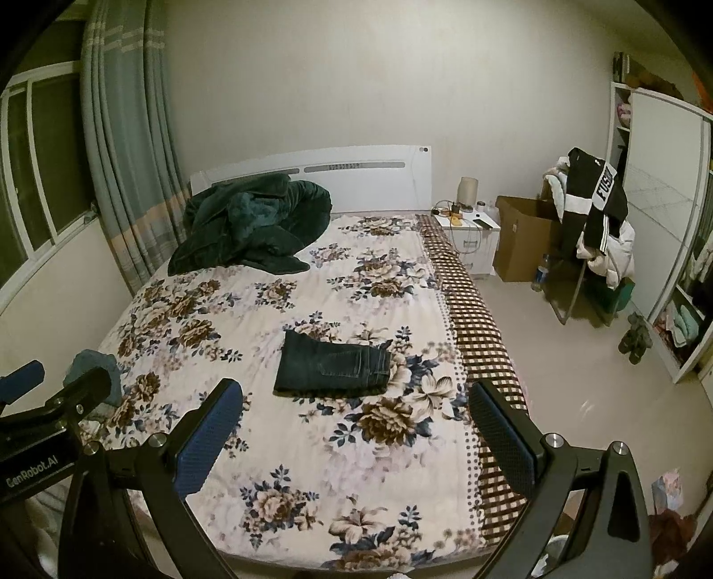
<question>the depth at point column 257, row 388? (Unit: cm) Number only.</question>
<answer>75.4</answer>
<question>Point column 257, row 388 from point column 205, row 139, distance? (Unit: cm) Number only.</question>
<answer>183.9</answer>
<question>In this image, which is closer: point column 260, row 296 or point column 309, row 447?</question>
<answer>point column 309, row 447</answer>
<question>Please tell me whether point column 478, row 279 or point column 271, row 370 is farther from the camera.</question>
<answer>point column 478, row 279</answer>
